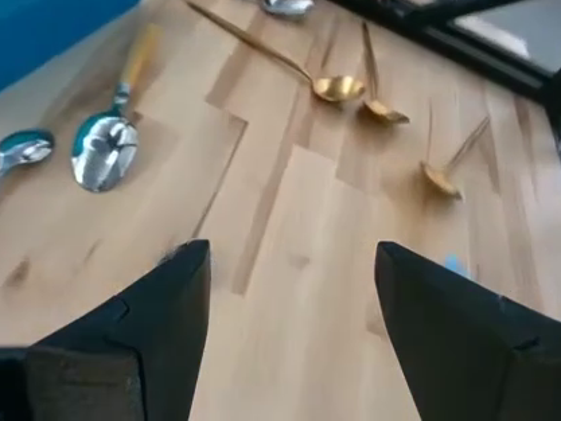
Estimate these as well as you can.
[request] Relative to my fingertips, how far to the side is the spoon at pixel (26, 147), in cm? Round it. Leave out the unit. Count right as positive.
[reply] -16
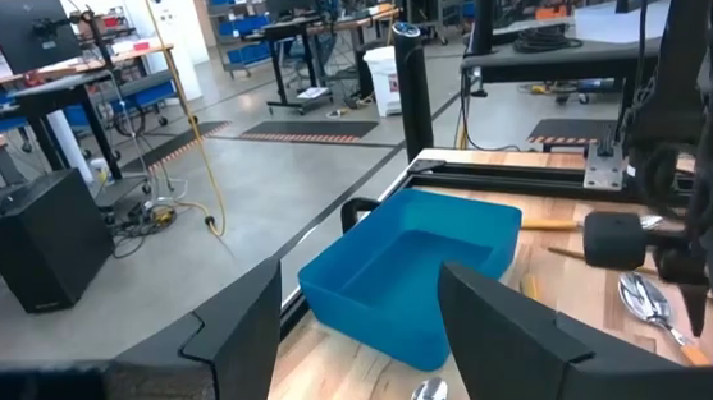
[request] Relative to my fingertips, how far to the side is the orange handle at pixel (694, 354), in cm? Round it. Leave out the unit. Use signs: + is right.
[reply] 33
